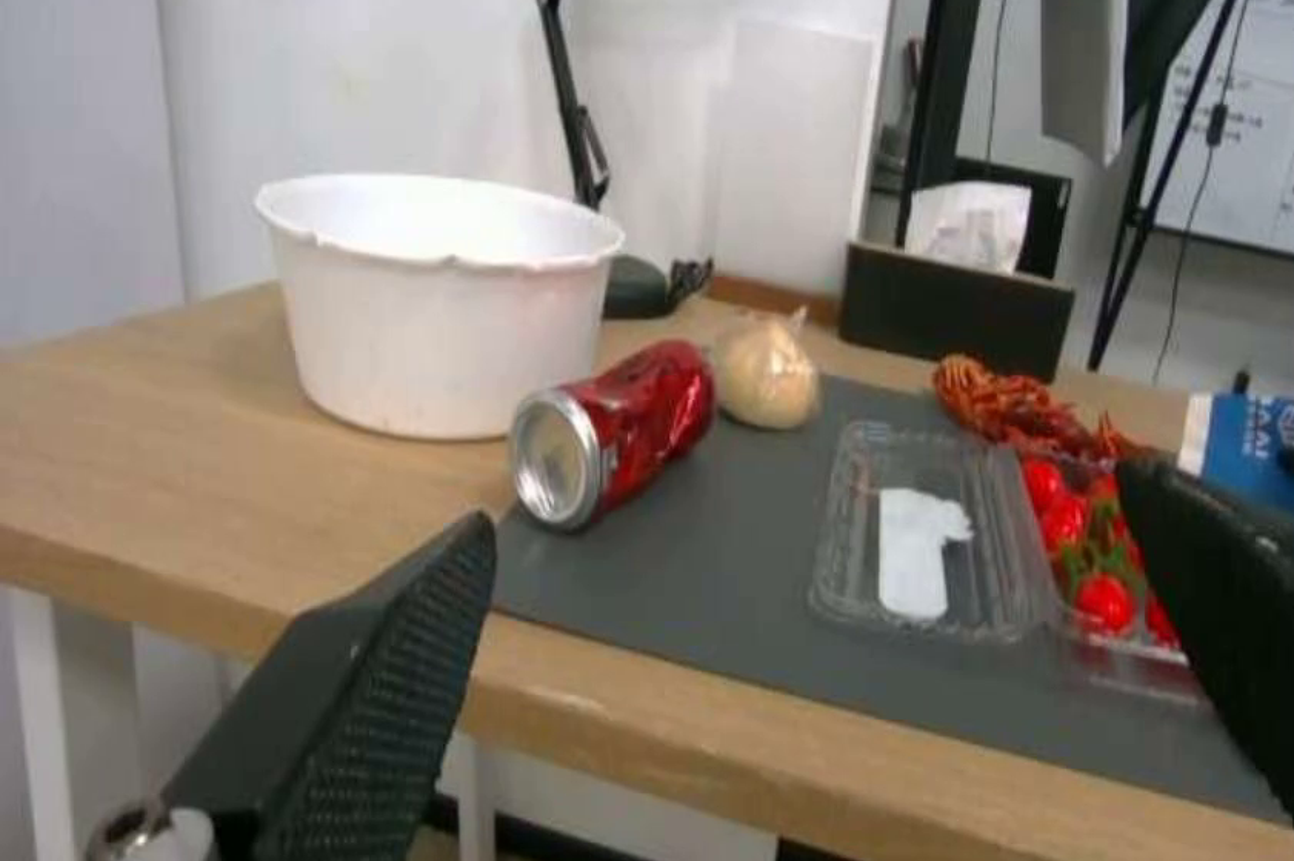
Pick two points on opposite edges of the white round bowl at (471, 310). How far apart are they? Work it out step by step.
Physical size ≈ 18.3 cm
Edge pixels: (285, 296), (598, 320)
Size in the image = sqrt((598 - 285)^2 + (320 - 296)^2) = 314 px
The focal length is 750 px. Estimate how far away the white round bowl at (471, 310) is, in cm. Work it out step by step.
Distance from the camera = focal length * physical size / size in the image = 750 * 18.3 / 314 = 43.7 cm
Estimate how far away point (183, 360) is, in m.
0.506
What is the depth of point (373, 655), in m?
0.084
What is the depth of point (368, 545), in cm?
36.2
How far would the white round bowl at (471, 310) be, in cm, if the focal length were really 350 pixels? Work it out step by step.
Distance from the camera = focal length * physical size / size in the image = 350 * 18.3 / 314 = 20.4 cm
